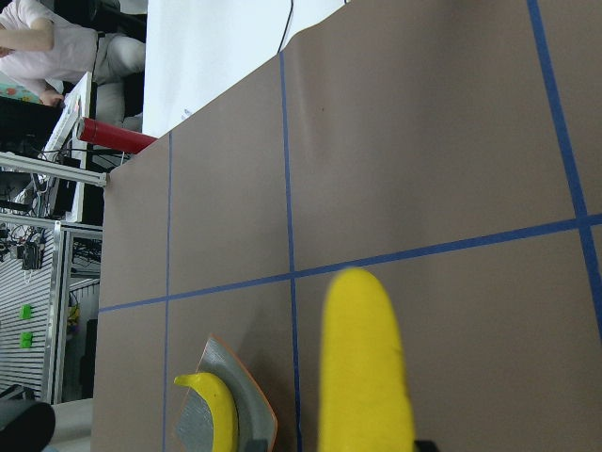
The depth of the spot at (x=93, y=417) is 117.6 centimetres.
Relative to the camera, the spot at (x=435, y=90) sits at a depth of 54.3 centimetres.
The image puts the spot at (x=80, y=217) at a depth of 183.1 centimetres.
